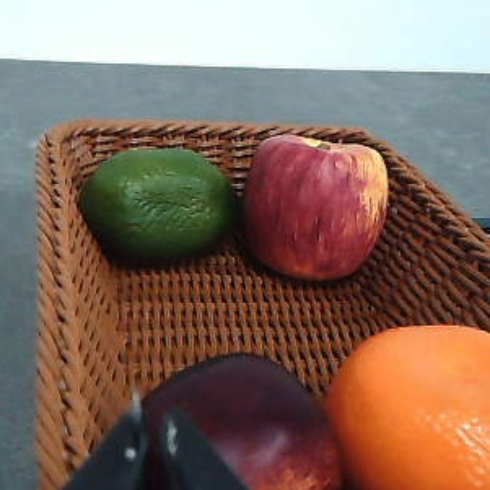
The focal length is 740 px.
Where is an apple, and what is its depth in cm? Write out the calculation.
Pixel: (318, 204)
Opposite edges: (244, 199), (384, 220)
Size in the image = √((384 − 244)² + (220 − 199)²) = 142 px
Actual size ≈ 6.8 cm
Distance from the camera = focal length × actual size / size in the image = 740 × 6.8 / 142 = 35.4 cm
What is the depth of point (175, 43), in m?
0.730
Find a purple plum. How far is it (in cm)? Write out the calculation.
Pixel: (262, 428)
Opposite edges: (175, 373), (341, 488)
Size in the image = √((341 − 175)² + (488 − 373)²) = 202 px
Actual size ≈ 5.9 cm
Distance from the camera = focal length × actual size / size in the image = 740 × 5.9 / 202 = 21.6 cm
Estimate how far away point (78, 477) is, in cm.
10.1
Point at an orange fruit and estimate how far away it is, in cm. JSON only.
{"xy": [453, 428], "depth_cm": 21.7}
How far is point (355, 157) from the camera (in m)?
0.354
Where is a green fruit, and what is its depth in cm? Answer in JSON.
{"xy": [157, 204], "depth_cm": 35.5}
